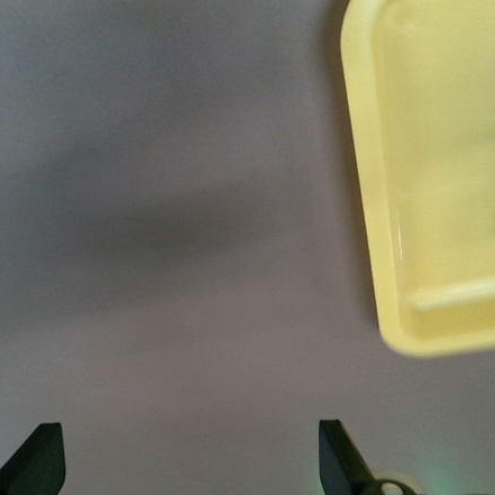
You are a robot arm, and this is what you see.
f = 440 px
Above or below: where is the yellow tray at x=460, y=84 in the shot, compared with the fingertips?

above

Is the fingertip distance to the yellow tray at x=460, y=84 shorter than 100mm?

no

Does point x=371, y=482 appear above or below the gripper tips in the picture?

below

